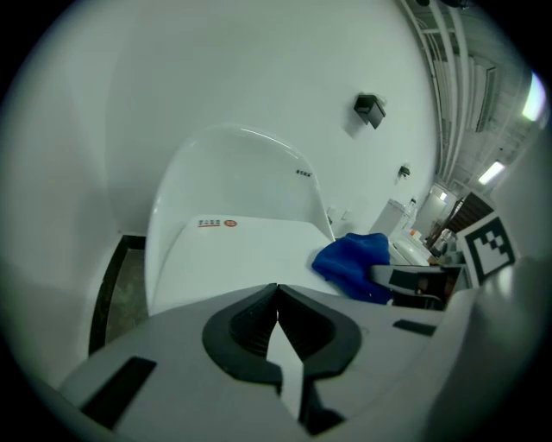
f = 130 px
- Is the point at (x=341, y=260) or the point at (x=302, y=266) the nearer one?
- The point at (x=341, y=260).
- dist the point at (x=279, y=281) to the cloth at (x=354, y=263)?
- About 4.4 inches.
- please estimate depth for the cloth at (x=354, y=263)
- About 6.6 inches.
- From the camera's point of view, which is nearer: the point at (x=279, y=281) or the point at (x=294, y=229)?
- The point at (x=279, y=281).
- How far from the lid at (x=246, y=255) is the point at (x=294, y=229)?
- About 5.7 inches.
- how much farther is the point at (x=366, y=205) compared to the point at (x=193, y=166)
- About 37.8 inches.
